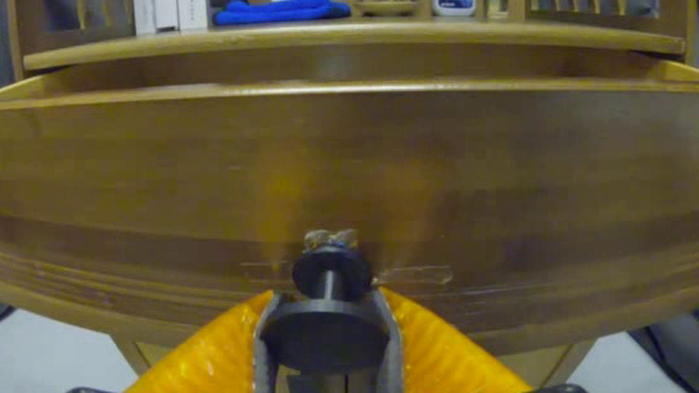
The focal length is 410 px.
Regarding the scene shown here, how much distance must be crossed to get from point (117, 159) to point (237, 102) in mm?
55

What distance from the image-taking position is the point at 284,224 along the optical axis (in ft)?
0.485

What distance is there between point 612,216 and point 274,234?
0.444ft

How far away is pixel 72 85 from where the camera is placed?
25.6 centimetres

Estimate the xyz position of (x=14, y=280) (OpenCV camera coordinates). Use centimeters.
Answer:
(-18.5, 6.5, 17.1)

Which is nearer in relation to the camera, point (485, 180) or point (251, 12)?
point (485, 180)

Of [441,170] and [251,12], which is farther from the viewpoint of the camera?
[251,12]

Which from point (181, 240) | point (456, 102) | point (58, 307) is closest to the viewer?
point (456, 102)

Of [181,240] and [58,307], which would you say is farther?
[58,307]

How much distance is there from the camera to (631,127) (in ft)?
0.412

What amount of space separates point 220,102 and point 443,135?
7.4cm

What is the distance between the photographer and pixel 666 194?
0.140 m

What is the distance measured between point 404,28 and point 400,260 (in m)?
0.157

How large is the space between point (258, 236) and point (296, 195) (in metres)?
0.025

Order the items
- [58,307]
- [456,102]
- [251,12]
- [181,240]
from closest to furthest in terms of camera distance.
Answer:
[456,102] < [181,240] < [58,307] < [251,12]

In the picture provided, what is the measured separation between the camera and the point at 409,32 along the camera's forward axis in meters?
0.225

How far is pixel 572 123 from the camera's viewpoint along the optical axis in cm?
12.6

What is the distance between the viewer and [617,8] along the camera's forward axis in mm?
295

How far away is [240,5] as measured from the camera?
0.420 meters

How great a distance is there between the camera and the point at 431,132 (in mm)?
130

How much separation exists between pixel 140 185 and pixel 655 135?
0.199m

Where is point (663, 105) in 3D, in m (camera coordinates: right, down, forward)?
(0.121, -0.033, 0.120)

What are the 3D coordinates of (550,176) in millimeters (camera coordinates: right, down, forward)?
(72, -6, 137)
